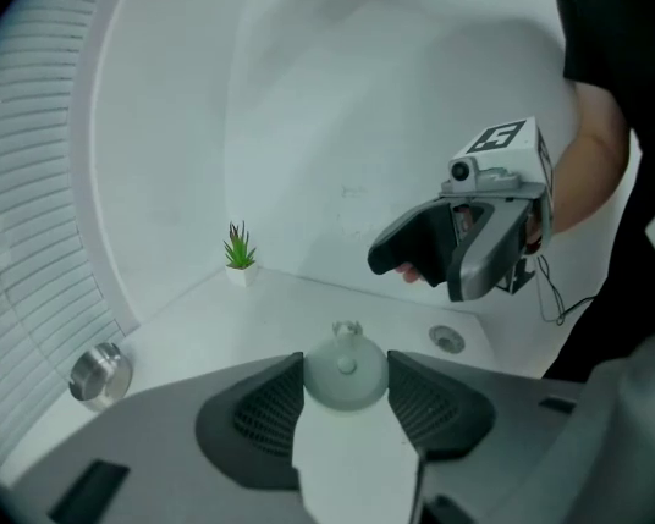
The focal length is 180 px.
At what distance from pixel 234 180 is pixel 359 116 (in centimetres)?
31.0

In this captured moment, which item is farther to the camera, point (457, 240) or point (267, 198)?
point (267, 198)

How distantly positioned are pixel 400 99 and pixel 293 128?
20.6 cm

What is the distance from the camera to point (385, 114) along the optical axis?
0.262 metres

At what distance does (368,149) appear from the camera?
11.74 inches

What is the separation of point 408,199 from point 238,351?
0.387 m

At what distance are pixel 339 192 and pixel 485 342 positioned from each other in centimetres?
41.7

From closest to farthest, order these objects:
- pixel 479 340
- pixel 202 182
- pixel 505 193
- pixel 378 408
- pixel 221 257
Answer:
pixel 505 193, pixel 378 408, pixel 479 340, pixel 202 182, pixel 221 257

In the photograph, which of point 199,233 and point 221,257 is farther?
point 221,257

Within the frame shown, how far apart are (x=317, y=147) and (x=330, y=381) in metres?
0.368

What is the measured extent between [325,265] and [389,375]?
340 millimetres

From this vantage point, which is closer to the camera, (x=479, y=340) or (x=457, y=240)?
(x=457, y=240)

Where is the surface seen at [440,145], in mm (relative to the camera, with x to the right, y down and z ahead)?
(195, -206, 257)

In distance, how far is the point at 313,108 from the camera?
290 mm

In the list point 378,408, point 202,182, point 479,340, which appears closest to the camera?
point 378,408

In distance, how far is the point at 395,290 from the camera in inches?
15.53

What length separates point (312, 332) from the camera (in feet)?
0.989

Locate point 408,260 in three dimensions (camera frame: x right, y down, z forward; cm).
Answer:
(6.9, -0.1, 14.9)

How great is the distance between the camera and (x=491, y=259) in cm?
6.0

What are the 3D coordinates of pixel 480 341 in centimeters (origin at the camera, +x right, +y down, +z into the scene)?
(29.4, 15.7, 27.3)

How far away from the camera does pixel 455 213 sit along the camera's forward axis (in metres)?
0.138

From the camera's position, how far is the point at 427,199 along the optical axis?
11.90 inches

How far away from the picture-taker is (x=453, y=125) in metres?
0.234
